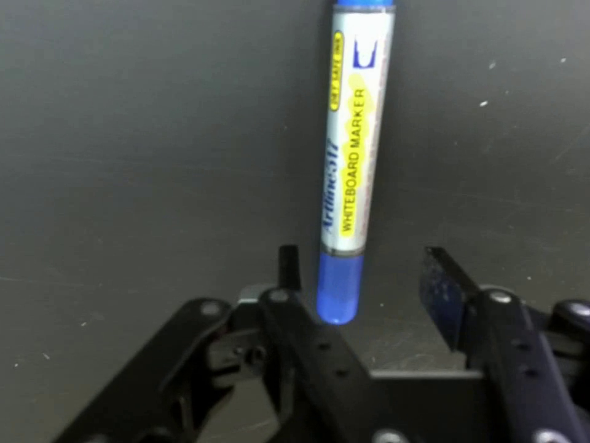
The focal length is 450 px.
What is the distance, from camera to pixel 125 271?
0.20 meters

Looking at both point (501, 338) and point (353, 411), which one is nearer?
point (353, 411)

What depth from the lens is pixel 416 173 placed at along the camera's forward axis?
178 millimetres

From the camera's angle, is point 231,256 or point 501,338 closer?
point 501,338

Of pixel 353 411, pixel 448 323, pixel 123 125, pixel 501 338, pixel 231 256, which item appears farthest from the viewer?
pixel 231 256

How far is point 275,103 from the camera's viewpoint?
0.536 feet

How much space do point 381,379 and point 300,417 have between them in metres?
0.02

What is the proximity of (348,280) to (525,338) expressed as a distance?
90mm

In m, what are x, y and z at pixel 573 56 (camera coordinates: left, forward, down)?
(-0.096, 0.159, -0.057)

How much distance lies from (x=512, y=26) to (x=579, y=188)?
73 mm

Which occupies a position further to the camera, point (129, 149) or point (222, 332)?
point (129, 149)

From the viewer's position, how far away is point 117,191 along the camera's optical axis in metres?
0.18

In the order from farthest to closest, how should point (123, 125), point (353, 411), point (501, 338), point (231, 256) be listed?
point (231, 256) > point (123, 125) > point (501, 338) > point (353, 411)

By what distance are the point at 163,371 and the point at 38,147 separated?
0.12 m

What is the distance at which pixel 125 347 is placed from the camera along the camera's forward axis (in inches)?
8.55

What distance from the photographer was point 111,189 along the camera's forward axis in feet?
0.58

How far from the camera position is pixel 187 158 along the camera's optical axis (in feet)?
0.57

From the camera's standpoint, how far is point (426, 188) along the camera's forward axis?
0.596 feet

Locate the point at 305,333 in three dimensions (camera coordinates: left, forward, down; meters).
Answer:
(-0.002, 0.101, 0.025)

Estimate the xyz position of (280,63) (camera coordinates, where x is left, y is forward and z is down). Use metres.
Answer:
(0.005, 0.157, -0.055)

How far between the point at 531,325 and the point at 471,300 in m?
0.02

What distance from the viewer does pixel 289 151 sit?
0.565 ft

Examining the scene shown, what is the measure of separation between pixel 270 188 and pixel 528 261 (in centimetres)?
11.8
